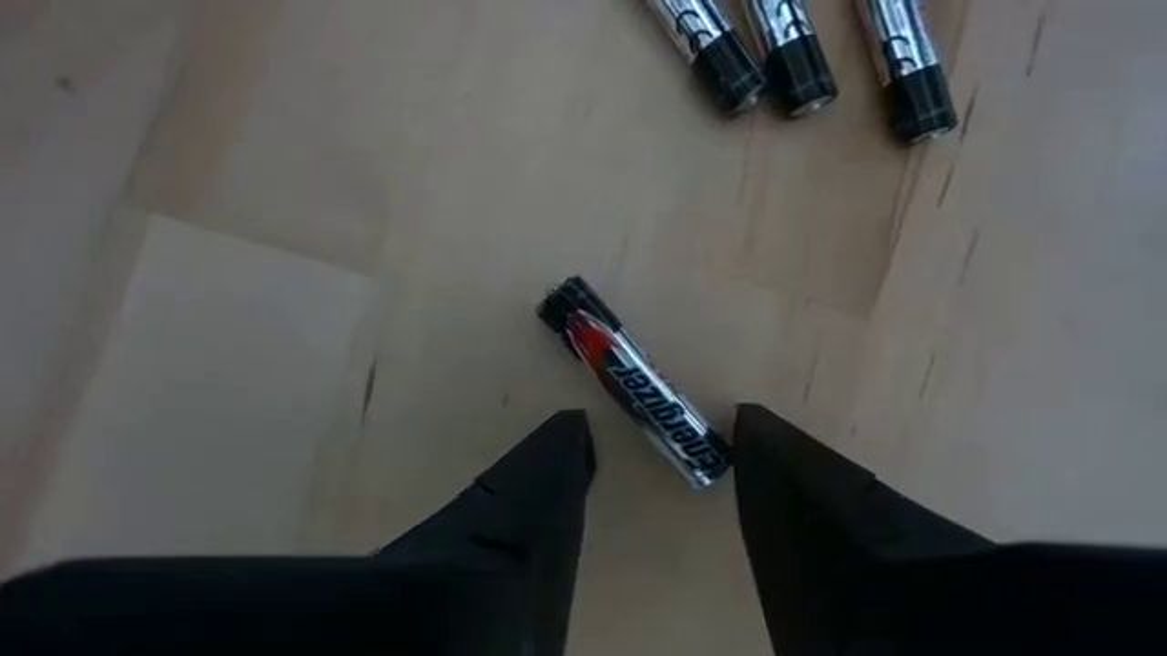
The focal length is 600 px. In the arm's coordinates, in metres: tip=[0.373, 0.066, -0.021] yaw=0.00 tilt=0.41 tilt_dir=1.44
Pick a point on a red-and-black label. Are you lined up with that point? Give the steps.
Red-and-black label: pixel (635, 387)
Spot straight below the gripper: (646, 430)
Error right in the picture: about -0.004 m
Error up in the picture: about 0.009 m
Picture right, in the arm's axes = (cos(yaw), sin(yaw)) = (cos(0.00), sin(0.00)) = (1.000, 0.000)
Picture up, in the arm's axes = (-sin(yaw), cos(yaw)) = (0.000, 1.000)
Move = error right * picture right + error up * picture up = -0.004 * (1.000, 0.000) + 0.009 * (0.000, 1.000) = (-0.004, 0.009) m
Target = tip + move = (0.373, 0.066) + (-0.004, 0.009) = (0.369, 0.075) m
Length of the move = sqrt((-0.004)^2 + 0.009^2) = 0.010 m
Lined up (within 0.02 m)? 0.010 < 0.02, so yes
